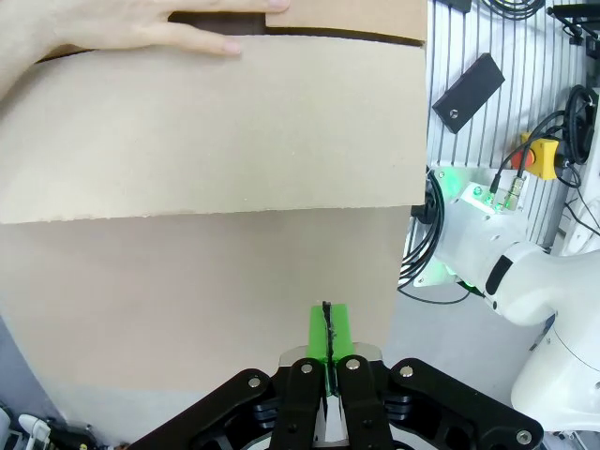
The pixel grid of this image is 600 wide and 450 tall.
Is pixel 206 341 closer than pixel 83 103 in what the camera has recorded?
No

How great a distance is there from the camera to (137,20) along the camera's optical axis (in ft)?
0.551

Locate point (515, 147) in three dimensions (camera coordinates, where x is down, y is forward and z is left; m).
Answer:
(-0.155, 0.547, -0.420)

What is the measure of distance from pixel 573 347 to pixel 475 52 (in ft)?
1.546

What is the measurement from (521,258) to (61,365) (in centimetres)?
72.6

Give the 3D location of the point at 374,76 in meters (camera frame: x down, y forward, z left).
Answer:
(-0.108, 0.220, -0.055)

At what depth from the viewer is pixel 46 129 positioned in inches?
7.61

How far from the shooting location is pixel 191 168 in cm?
21.8

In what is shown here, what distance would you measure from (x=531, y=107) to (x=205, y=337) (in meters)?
0.698

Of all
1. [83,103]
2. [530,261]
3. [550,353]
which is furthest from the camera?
[530,261]

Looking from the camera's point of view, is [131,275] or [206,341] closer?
[131,275]

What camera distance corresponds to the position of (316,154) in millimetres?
227

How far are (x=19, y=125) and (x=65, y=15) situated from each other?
97mm

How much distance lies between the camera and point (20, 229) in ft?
1.090

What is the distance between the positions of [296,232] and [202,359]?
9.55 inches

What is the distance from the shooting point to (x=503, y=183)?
52.0 cm

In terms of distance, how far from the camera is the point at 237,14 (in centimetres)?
20.7

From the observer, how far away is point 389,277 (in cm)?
44.1

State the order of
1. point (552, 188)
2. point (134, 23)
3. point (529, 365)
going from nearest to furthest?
point (134, 23) < point (529, 365) < point (552, 188)

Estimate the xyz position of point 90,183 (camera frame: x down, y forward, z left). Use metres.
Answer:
(-0.032, 0.209, 0.147)

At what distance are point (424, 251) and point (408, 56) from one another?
1.358ft

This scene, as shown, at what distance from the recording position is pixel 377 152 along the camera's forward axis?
23.3 cm

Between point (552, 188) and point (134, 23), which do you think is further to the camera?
point (552, 188)
